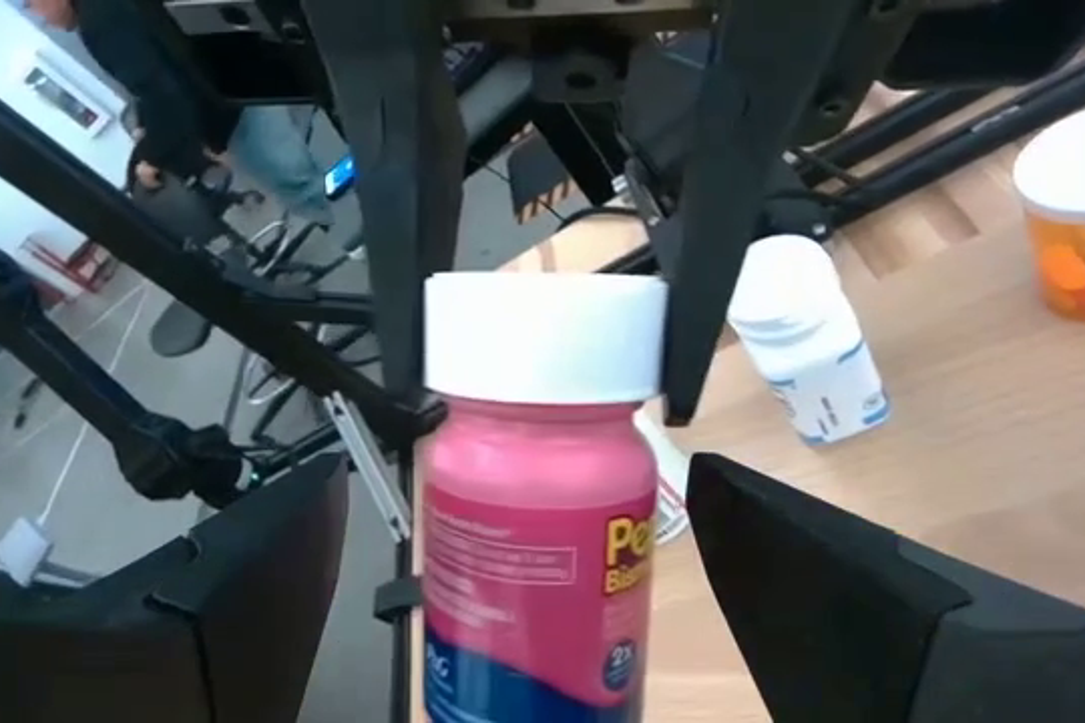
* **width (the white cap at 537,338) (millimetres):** 17
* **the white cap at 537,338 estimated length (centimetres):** 4
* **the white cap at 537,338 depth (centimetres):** 9
